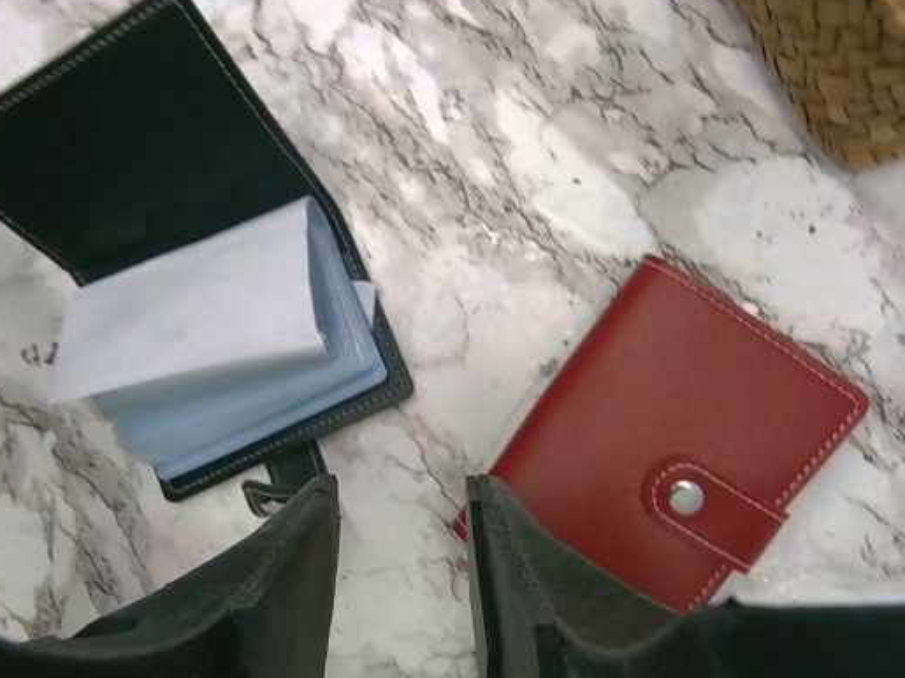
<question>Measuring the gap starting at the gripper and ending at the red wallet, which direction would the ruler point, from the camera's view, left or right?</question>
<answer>Right</answer>
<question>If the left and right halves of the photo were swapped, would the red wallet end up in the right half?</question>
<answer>No</answer>
